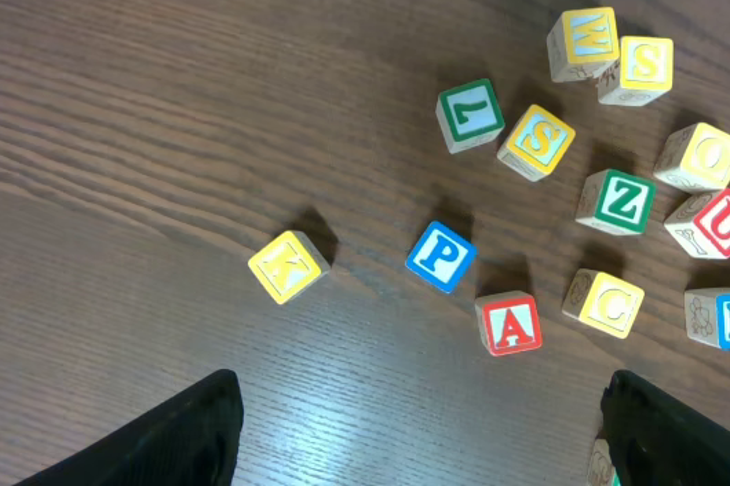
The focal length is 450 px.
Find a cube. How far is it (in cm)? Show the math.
Pixel: (468, 113)
Edge pixels: (441, 125), (497, 106)
Size in pixels = sqrt((497 - 441)**2 + (125 - 106)**2) = 59 px
Real size ~ 3.3 cm
Depth = focal length * real size / size in pixels = 450 * 3.3 / 59 = 25.2 cm
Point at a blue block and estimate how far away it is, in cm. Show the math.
Pixel: (441, 256)
Edge pixels: (419, 242), (465, 273)
Size in pixels = sqrt((465 - 419)**2 + (273 - 242)**2) = 55 px
Real size ~ 3.0 cm
Depth = focal length * real size / size in pixels = 450 * 3.0 / 55 = 24.5 cm
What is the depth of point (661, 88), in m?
0.25
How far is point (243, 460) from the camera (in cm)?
27.2
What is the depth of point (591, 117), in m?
0.28
